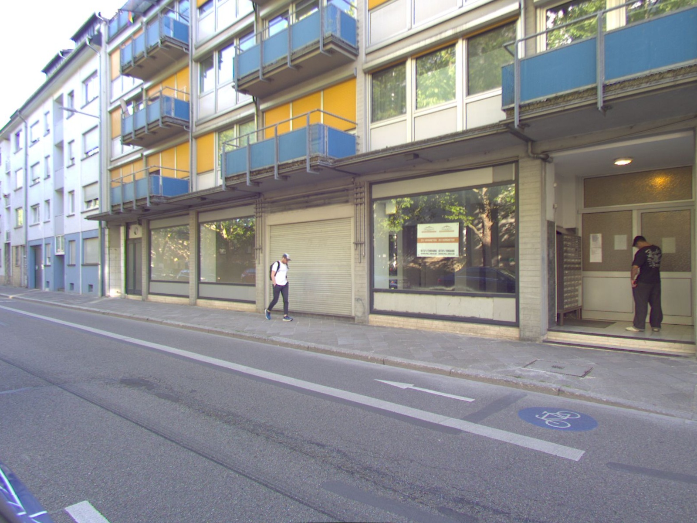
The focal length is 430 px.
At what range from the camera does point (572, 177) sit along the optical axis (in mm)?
9533

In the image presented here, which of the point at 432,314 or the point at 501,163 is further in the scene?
the point at 432,314

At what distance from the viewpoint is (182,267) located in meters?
19.6

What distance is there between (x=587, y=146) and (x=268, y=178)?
6.97 meters

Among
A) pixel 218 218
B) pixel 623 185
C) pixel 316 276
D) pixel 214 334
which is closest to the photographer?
pixel 623 185

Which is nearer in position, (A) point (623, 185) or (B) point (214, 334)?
(A) point (623, 185)

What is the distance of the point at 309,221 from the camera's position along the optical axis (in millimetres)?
11835

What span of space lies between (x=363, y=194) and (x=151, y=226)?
38.1ft

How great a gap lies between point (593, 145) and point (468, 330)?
3949mm

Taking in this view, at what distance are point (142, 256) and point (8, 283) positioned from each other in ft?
88.6

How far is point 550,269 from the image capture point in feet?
25.9

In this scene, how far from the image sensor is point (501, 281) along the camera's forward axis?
16432 millimetres

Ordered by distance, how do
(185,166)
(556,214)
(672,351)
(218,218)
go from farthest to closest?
(185,166) → (218,218) → (556,214) → (672,351)

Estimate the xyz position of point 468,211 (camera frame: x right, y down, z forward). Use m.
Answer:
(3.93, -1.62, 14.32)

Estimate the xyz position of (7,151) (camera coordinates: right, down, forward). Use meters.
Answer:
(-28.87, -9.07, 36.68)

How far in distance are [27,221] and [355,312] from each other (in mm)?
31354

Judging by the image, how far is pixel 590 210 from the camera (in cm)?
945

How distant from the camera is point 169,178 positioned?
17.0 metres

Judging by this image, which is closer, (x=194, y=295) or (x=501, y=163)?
(x=501, y=163)

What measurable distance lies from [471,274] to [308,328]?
684cm

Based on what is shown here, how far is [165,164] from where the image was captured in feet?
56.9

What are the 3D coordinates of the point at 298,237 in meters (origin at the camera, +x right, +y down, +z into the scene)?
(-1.42, -0.66, 12.22)

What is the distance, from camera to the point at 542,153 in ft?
25.2
